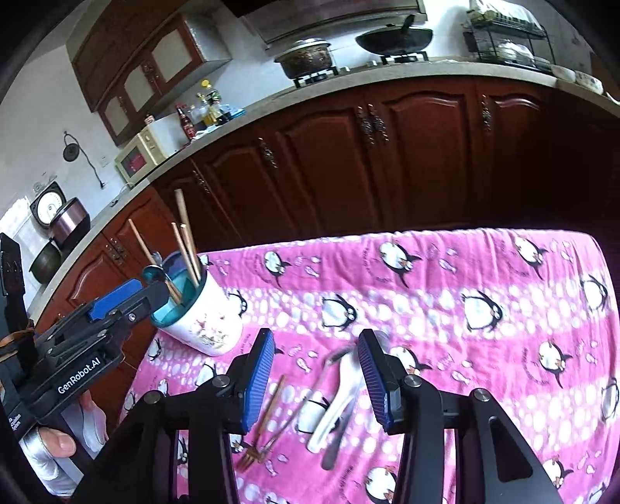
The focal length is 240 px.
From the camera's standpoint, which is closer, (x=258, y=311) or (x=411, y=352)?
(x=411, y=352)

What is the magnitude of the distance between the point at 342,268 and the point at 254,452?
27.4 cm

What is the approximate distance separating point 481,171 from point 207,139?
3.696 ft

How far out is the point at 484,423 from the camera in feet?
0.164

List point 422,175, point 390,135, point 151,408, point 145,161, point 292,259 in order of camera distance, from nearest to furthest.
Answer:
1. point 151,408
2. point 292,259
3. point 390,135
4. point 422,175
5. point 145,161

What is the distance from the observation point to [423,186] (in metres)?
0.818

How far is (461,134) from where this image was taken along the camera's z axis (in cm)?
60.9

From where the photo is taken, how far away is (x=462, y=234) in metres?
0.267

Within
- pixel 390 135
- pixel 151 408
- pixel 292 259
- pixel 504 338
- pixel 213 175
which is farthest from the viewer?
pixel 213 175

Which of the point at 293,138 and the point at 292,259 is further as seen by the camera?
the point at 293,138

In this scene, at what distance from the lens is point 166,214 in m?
1.203

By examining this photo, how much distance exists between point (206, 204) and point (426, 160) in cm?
106.6

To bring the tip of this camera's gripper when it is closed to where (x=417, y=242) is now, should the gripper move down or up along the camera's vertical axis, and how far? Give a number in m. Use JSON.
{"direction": "up", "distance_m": 0.080}

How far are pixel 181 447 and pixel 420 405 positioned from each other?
0.359 metres

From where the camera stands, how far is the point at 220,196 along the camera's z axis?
1.087m

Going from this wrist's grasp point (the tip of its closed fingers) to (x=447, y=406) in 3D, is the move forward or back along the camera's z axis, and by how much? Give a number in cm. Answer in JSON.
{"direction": "back", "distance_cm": 6.4}

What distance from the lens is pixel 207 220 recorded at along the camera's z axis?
123.3 centimetres

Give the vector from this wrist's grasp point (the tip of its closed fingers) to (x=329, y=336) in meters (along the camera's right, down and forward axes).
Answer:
(0.022, 0.045, 0.181)

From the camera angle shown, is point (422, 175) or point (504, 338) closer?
point (504, 338)

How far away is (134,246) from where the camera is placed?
1.014 meters

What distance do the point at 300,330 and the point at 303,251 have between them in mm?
119

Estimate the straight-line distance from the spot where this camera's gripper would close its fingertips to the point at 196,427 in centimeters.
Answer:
8.2

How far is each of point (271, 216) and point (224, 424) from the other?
3.707 ft

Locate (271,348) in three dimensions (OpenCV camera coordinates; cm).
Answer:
(-2.1, 3.8, 11.9)

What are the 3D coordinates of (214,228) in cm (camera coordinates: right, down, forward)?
(-55.9, -27.0, 126.8)

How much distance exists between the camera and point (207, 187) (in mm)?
1057

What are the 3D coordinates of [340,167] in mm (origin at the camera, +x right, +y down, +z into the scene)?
(107, -417, 856)
